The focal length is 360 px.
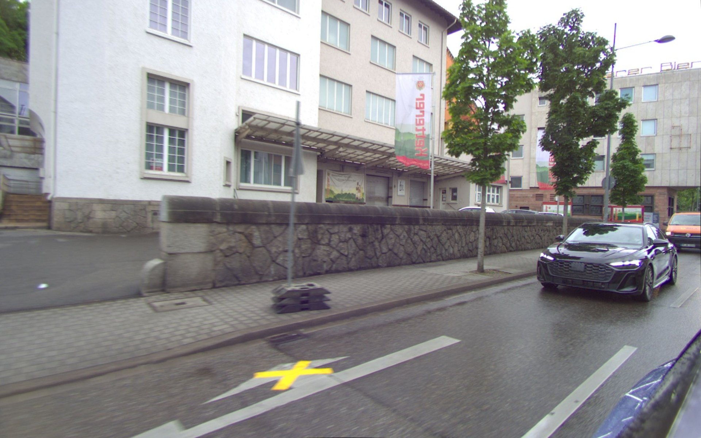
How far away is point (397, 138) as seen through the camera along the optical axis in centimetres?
1191

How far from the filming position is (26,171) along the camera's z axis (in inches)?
1104

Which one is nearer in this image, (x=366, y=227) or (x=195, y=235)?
(x=195, y=235)

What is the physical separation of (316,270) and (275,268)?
1.03 m

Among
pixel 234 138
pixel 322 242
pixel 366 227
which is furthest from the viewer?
pixel 234 138

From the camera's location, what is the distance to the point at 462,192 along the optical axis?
2997 centimetres

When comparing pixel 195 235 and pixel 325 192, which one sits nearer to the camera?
pixel 195 235

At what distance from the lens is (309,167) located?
70.0ft

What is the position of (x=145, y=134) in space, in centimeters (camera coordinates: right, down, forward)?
(-778, -299, 1408)

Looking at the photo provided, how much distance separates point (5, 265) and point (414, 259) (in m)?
9.26

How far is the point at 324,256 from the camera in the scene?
8.21m

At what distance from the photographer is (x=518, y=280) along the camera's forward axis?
857 cm

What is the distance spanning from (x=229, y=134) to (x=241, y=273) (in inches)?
455

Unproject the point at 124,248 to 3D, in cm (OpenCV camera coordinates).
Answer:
(-606, 89, 993)

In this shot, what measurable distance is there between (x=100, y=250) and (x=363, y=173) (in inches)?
742

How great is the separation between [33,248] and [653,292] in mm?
13929

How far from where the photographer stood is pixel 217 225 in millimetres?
6638

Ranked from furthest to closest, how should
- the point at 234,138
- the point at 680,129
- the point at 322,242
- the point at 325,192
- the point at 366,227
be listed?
1. the point at 680,129
2. the point at 325,192
3. the point at 234,138
4. the point at 366,227
5. the point at 322,242

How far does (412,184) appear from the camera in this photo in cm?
3053

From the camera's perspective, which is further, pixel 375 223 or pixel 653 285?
pixel 375 223

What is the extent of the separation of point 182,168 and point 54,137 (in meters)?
4.58

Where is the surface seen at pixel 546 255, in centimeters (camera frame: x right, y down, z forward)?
(425, 83, 770)

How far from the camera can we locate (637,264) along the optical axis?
6690 mm
